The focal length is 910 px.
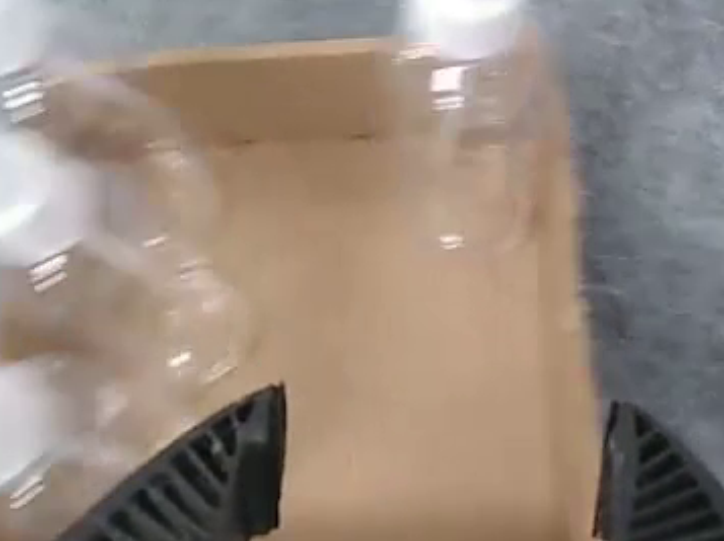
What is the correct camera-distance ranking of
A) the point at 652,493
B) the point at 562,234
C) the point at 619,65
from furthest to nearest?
1. the point at 619,65
2. the point at 562,234
3. the point at 652,493

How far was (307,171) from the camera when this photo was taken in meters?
0.320

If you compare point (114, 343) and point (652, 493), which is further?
point (114, 343)

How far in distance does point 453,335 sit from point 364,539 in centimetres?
6.9

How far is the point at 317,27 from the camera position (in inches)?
13.65

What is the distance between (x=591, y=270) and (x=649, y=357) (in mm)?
34

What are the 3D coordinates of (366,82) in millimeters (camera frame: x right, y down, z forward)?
(1, -61, 296)

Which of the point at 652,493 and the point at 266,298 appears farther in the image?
the point at 266,298

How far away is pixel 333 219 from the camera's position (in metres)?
0.311

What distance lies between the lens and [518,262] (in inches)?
11.67

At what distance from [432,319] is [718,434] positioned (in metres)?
0.093

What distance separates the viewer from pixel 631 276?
29.1cm

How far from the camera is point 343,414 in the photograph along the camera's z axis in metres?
0.288

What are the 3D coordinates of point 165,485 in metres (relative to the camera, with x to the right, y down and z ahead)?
(-0.023, 0.026, 0.110)

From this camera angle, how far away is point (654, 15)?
0.324 m

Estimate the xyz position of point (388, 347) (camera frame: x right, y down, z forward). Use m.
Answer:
(0.008, 0.025, 0.293)

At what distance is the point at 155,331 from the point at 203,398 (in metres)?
0.029

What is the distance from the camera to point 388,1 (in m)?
0.347

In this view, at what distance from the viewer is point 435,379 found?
28.7cm

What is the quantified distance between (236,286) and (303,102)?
0.066 metres

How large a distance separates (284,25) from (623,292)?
16.2cm

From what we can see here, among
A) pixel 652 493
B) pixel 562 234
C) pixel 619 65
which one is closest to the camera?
pixel 652 493
